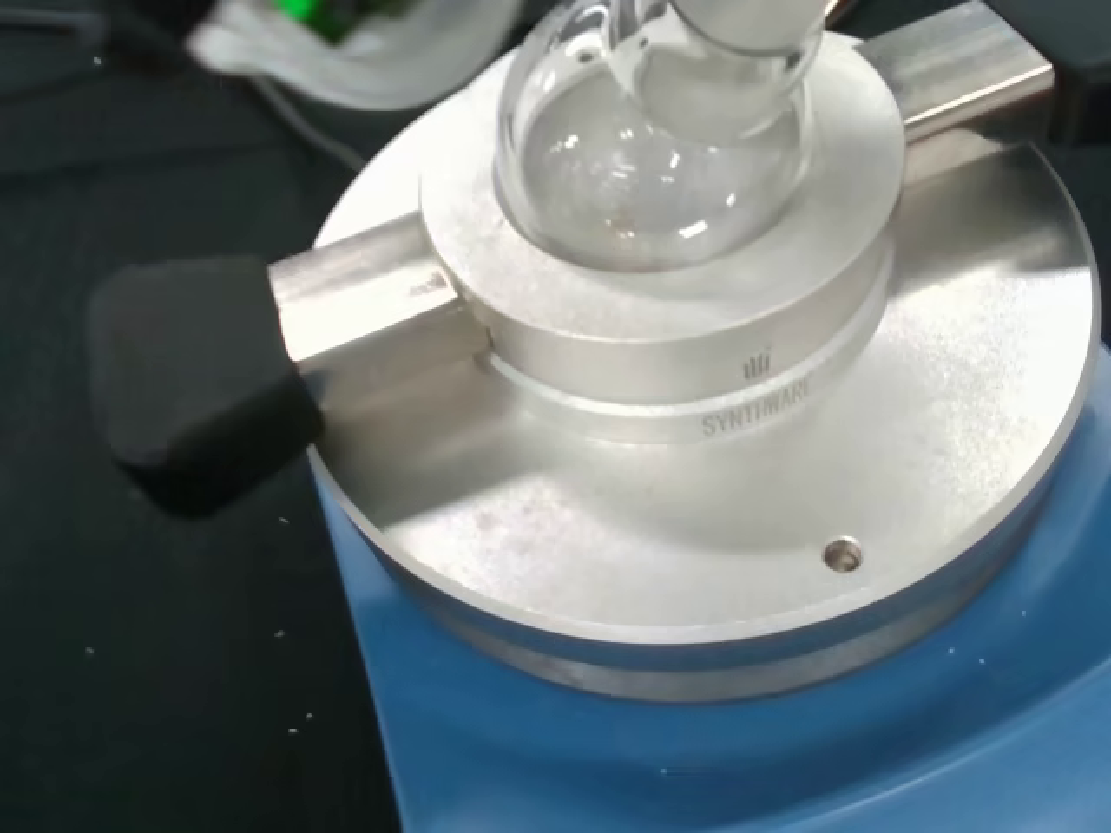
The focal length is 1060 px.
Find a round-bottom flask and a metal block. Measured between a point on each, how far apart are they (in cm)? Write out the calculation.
Round-bottom flask: pixel (651, 148), depth: about 16.0 cm
Metal block: pixel (669, 287), depth: about 15.7 cm
Offset in the image plane: about 2.1 cm
Depth offset = 16.0 - 15.7 = 0.3 cm
Total distance = sqrt(offset in the image plane^2 + depth offset^2) = sqrt(2.1^2 + 0.3^2) = 2.1 cm
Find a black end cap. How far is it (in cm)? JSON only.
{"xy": [198, 382], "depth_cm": 16.2}
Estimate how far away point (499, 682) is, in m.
0.188
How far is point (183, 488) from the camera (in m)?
0.161
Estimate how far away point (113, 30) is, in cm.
43.1
